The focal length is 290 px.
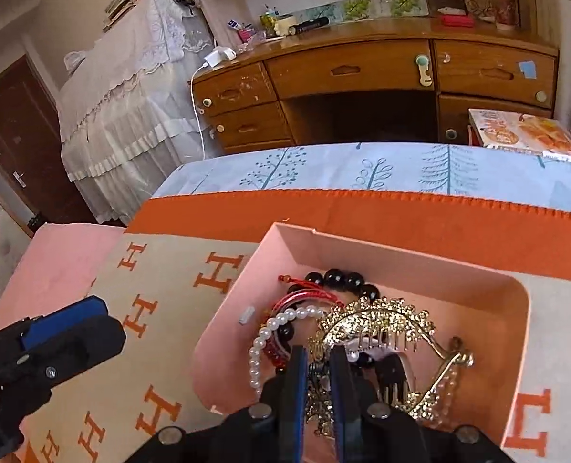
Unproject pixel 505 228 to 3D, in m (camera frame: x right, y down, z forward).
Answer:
(0.179, -0.010, 0.192)

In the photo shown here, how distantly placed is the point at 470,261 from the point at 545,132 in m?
0.504

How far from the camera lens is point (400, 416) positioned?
6.5 centimetres

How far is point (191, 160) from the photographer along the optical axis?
1173 mm

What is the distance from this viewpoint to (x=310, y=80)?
0.802 metres

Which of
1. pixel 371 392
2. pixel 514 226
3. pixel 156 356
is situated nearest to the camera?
pixel 371 392

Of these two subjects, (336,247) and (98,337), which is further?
(336,247)

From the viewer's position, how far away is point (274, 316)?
0.596 feet

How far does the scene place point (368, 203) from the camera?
264 mm

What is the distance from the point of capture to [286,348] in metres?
0.179

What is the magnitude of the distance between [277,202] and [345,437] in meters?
0.266

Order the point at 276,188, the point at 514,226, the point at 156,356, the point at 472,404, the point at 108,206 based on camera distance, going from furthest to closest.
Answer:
the point at 108,206 > the point at 276,188 > the point at 156,356 > the point at 514,226 > the point at 472,404

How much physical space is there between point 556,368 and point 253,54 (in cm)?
107.4

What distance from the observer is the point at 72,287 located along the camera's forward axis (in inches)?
26.39

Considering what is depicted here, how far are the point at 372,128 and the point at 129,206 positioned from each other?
1.413m

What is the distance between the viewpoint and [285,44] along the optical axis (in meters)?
0.830

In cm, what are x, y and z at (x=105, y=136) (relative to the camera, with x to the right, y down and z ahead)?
(-94.4, -52.8, 126.5)

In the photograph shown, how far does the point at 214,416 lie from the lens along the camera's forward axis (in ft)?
0.575

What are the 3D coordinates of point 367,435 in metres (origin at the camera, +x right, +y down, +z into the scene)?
(0.022, 0.056, 0.064)

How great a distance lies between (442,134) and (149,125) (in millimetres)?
1090

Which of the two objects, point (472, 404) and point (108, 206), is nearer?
point (472, 404)

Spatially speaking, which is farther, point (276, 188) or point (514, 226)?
point (276, 188)

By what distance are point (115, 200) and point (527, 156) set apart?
1.931 meters
